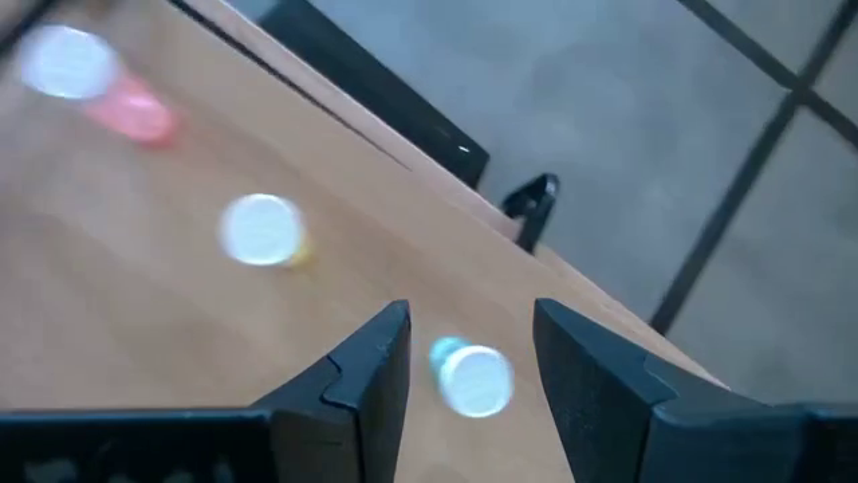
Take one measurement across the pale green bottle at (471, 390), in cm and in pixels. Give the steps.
Actual size ≈ 2.7 cm
Opposite edges: (471, 344), (471, 416)
Apparent size = 416 - 344 = 72 px
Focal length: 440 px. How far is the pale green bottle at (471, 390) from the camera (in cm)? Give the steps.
Depth = focal length · actual size / apparent size = 440 · 2.7 / 72 = 16.5 cm
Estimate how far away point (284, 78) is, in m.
0.239
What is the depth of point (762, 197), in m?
1.416
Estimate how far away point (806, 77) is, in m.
1.522
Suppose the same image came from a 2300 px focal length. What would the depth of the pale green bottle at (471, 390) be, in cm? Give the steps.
Depth = focal length · actual size / apparent size = 2300 · 2.7 / 72 = 86.2 cm
